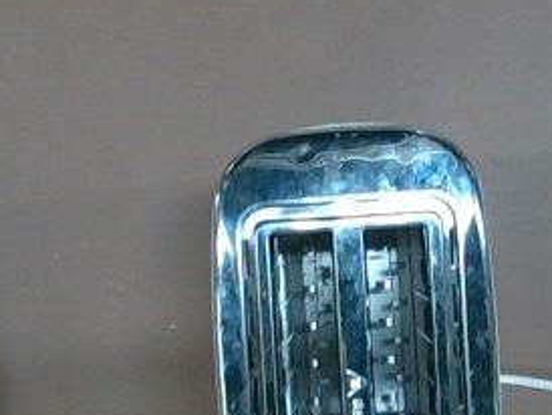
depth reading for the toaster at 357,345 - 16.6 in
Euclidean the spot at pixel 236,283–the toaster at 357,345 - 3.0 in
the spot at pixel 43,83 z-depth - 25.0 in
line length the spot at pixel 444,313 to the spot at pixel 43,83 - 15.1 in
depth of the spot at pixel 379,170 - 16.6 in
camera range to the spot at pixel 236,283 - 17.1 in
